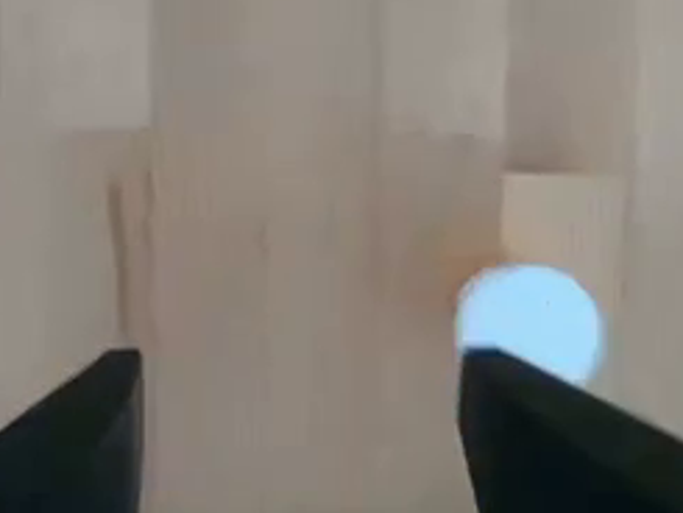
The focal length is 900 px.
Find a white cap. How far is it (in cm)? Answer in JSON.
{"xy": [528, 313], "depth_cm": 28.6}
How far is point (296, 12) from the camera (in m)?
0.36
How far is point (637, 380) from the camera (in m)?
0.35
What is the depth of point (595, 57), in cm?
34.1
